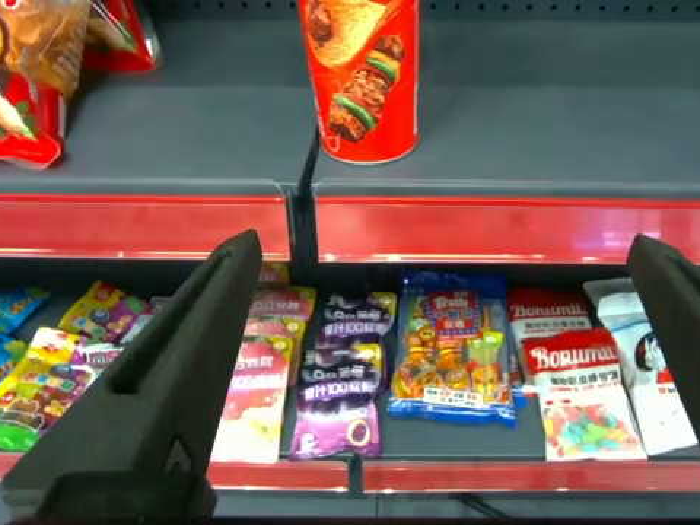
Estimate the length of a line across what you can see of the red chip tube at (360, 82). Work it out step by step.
Real size ≈ 6.0 cm
Edge pixels: (312, 82), (416, 82)
Size in pixels = 416 - 312 = 104 px
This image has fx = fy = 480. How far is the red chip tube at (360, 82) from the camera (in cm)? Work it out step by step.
Depth = focal length × real size / size in pixels = 480 × 6.0 / 104 = 27.7 cm
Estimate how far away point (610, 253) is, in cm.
29.3
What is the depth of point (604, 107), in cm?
36.1
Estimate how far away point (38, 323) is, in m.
0.715
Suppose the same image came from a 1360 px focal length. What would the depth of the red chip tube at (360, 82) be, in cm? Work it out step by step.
Depth = focal length × real size / size in pixels = 1360 × 6.0 / 104 = 78.5 cm
